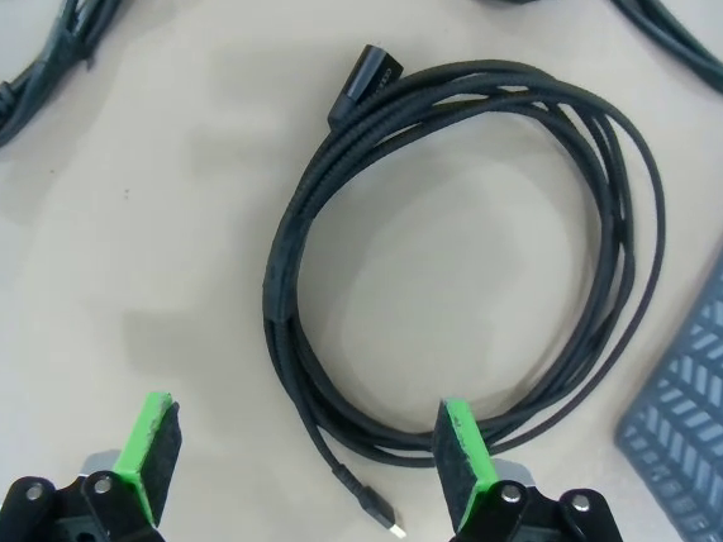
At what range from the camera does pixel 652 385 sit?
201 millimetres

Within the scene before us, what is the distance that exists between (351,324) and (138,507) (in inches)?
4.57

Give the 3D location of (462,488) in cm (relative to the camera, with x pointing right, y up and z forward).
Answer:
(2.6, -5.4, 10.4)

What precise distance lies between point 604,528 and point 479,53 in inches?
6.31

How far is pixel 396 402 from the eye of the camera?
19.4 cm

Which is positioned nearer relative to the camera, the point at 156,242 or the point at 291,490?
the point at 156,242

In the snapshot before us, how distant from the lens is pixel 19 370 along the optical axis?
7.13 inches

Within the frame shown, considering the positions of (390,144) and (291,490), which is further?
(291,490)

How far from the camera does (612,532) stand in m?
0.08

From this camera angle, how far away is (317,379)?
0.18m

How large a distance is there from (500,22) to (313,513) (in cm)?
23.3

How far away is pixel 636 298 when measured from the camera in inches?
7.56

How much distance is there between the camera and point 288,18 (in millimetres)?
153

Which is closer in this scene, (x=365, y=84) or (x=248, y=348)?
(x=365, y=84)

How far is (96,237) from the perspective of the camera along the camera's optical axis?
16.9 centimetres

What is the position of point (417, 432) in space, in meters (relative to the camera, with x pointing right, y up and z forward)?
(0.025, -0.073, 0.199)

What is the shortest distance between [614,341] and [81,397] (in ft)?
0.84

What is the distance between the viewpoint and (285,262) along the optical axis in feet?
0.51

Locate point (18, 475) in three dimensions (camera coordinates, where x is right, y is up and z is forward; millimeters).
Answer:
(-201, -119, 196)

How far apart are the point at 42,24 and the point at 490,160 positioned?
7.96 inches

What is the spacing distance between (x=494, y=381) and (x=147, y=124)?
181 millimetres
